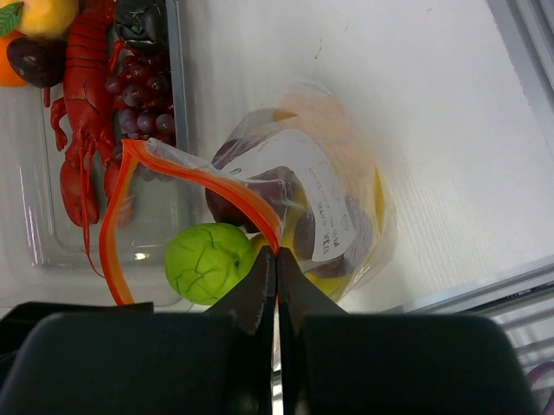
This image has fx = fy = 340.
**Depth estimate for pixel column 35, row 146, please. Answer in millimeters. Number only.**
441

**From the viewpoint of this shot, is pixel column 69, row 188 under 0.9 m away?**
Yep.

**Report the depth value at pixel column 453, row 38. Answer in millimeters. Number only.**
351

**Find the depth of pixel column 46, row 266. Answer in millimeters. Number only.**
450

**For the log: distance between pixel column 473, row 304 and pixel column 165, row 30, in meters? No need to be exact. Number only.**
0.43

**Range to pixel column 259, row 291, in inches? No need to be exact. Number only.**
4

